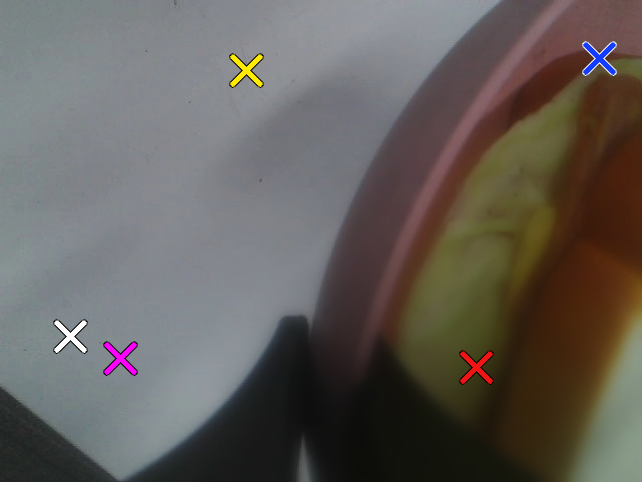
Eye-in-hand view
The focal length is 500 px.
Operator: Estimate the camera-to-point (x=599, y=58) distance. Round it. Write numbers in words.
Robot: twelve centimetres
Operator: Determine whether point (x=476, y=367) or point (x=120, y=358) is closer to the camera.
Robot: point (x=476, y=367)
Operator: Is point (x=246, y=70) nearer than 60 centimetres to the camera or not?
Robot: yep
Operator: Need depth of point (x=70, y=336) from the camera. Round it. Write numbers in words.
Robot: twenty-four centimetres
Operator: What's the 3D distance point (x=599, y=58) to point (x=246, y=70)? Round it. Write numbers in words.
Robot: eighteen centimetres
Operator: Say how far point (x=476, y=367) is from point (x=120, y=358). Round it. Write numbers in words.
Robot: twenty-one centimetres
